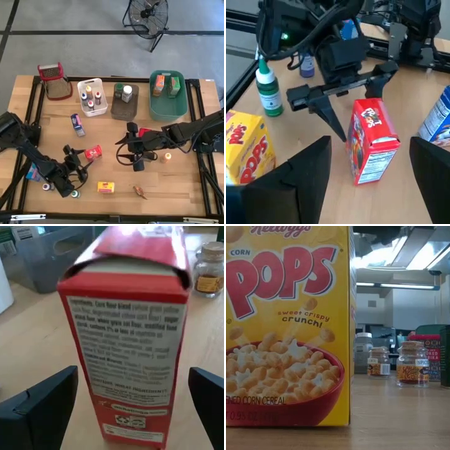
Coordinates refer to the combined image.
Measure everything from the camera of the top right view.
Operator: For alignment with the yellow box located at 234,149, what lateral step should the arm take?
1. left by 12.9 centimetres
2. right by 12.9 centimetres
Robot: 1.
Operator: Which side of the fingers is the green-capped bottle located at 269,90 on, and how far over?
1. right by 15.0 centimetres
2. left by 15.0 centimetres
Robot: 2.
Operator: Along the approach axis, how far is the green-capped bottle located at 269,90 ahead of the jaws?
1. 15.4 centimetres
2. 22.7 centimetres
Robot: 2.
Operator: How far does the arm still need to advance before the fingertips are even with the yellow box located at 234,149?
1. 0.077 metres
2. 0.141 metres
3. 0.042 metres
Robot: 1.
